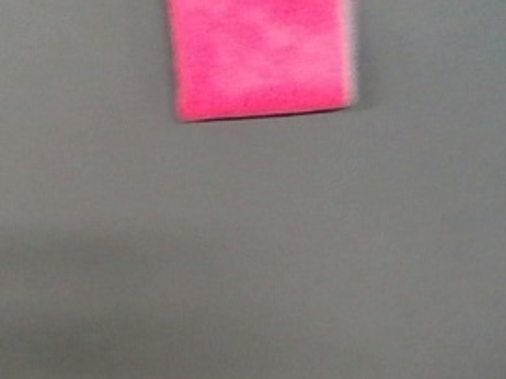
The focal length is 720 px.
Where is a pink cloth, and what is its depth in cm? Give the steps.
Position in the image: (263, 23)
Edge pixels: (172, 35), (352, 19)
Size in pixels = √((352 − 172)² + (35 − 19)²) = 181 px
Physical size ≈ 12.3 cm
Distance from the camera = focal length × physical size ÷ size in pixels = 720 × 12.3 ÷ 181 = 48.9 cm
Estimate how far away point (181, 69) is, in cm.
51.0
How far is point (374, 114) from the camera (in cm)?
51.2
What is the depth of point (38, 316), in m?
0.603
